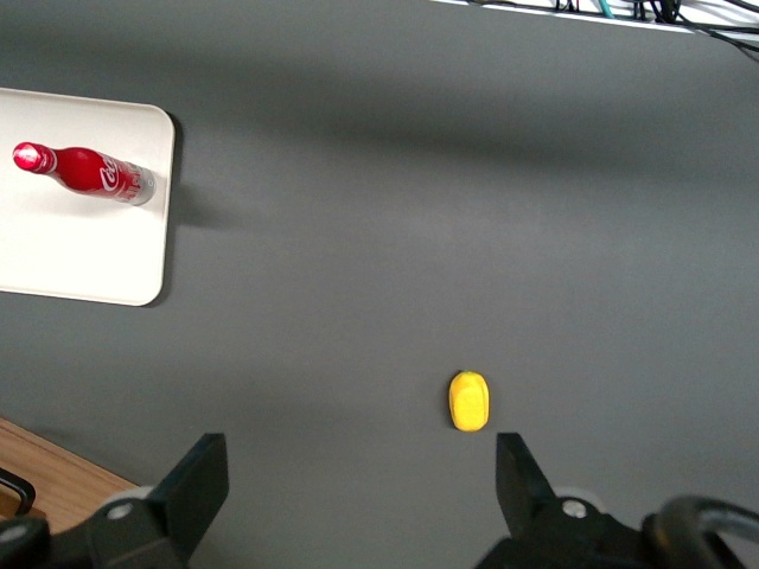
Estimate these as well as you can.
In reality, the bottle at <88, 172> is five centimetres wide.
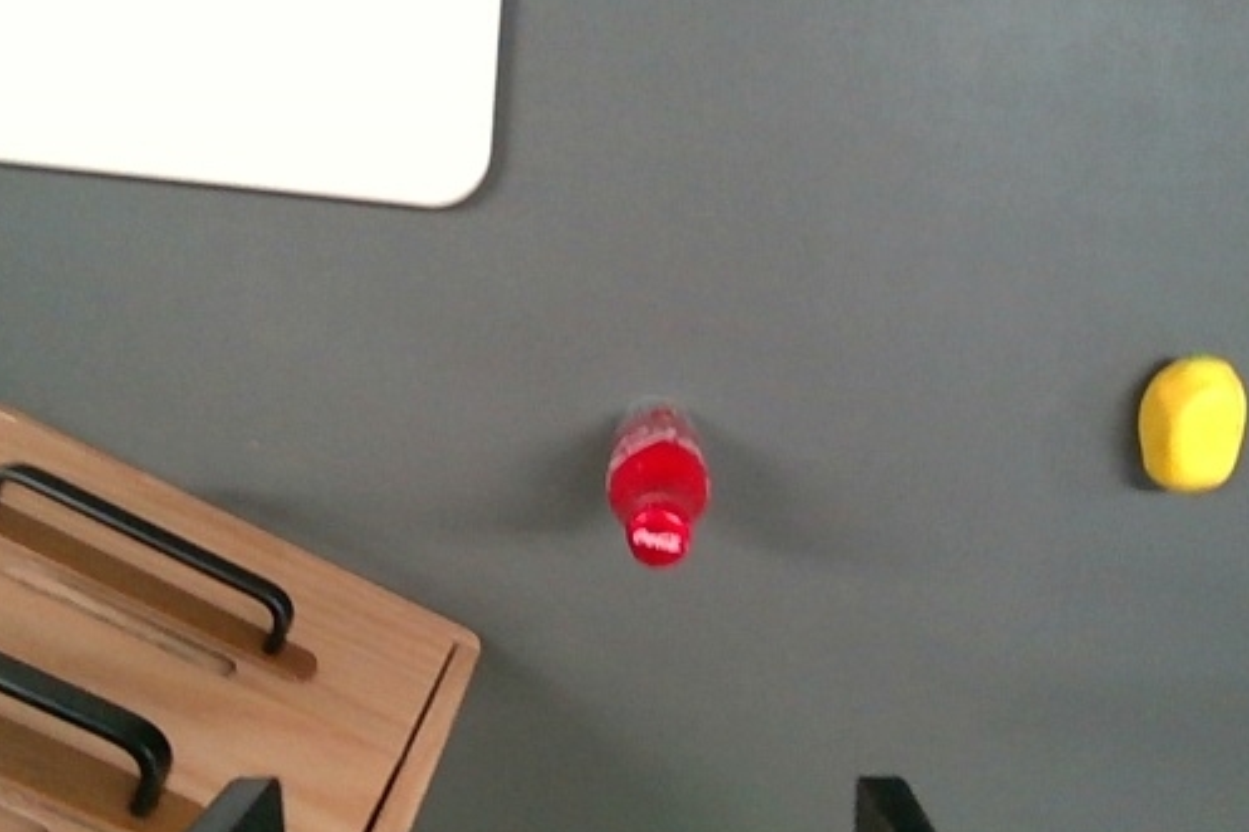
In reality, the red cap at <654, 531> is three centimetres wide.
